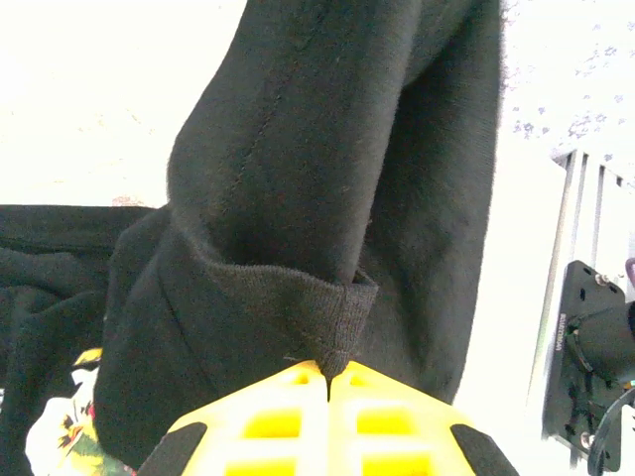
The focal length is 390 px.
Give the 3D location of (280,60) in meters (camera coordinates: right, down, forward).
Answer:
(-0.009, -0.039, 0.086)

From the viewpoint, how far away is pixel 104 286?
227 mm

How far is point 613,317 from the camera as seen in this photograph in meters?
0.336

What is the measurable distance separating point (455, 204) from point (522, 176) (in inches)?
16.98

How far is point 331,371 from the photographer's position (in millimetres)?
81

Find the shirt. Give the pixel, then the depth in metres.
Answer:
(327, 178), 0.082 metres

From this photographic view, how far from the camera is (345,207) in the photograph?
80 mm

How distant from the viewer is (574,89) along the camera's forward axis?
507 millimetres

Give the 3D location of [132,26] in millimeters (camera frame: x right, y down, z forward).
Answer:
(-186, -209, 378)

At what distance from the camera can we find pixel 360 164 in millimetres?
78

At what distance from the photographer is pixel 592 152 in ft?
1.802

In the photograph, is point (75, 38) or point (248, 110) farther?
point (75, 38)

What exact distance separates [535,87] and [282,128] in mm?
563

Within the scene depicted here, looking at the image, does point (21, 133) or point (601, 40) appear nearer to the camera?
point (21, 133)

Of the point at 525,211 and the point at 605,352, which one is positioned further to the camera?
the point at 525,211

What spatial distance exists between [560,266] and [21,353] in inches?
18.54

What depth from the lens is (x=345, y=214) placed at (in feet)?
0.263

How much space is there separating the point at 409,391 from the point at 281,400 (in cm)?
2.4
